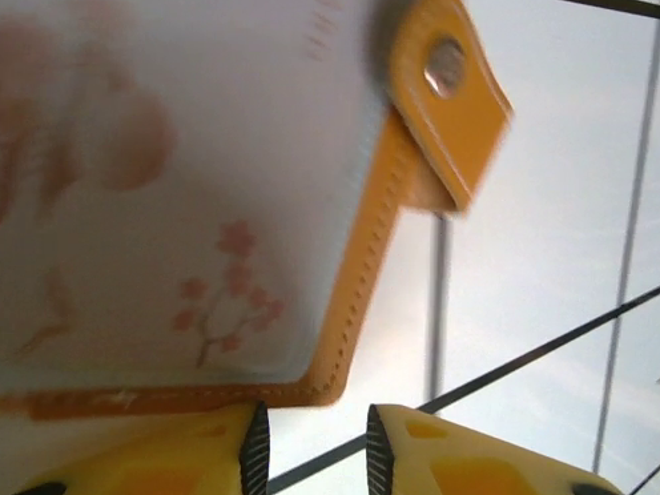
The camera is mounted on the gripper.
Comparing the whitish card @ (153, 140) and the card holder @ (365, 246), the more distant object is the card holder.
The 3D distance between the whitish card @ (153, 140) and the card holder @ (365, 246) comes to 0.05 m.
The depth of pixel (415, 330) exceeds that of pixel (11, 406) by 0.05 m.
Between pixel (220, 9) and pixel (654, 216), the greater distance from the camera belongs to pixel (654, 216).
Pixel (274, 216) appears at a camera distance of 0.09 m.
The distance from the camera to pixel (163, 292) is 0.08 m.
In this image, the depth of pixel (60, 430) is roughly 0.08 m.
